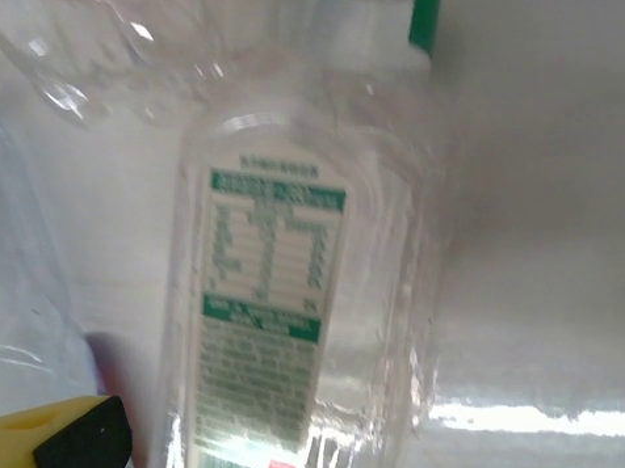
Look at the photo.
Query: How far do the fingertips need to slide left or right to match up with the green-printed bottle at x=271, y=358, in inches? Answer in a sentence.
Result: The arm's lateral step to align the jaws with the green-printed bottle at x=271, y=358 is 0.9 in left.
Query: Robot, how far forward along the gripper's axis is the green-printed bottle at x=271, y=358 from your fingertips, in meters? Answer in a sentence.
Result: Moving straight along its axis, the tool tip reaches the level of the green-printed bottle at x=271, y=358 after 0.013 m.
